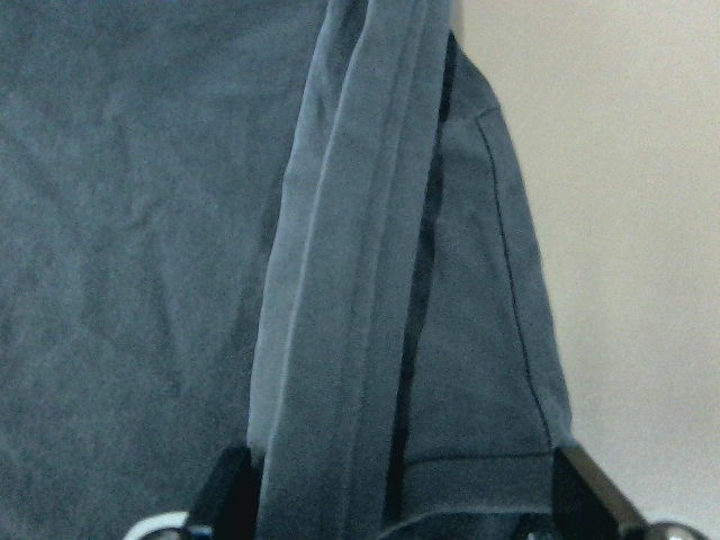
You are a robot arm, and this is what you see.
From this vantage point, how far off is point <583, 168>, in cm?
20.4
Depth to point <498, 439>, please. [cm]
16.4
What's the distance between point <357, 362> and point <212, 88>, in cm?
12.1
